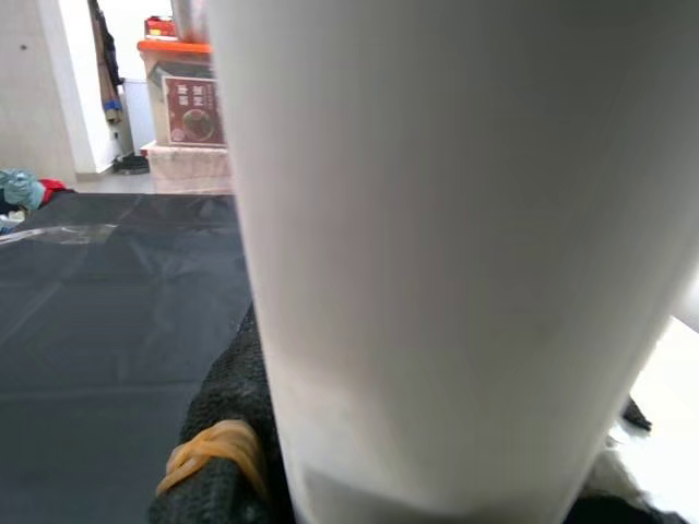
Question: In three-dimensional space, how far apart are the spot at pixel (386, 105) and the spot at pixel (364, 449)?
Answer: 4.8 centimeters

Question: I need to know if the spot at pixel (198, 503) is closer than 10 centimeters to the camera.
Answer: Yes

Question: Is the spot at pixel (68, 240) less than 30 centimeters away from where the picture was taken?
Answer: No

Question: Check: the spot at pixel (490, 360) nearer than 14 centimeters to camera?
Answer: Yes

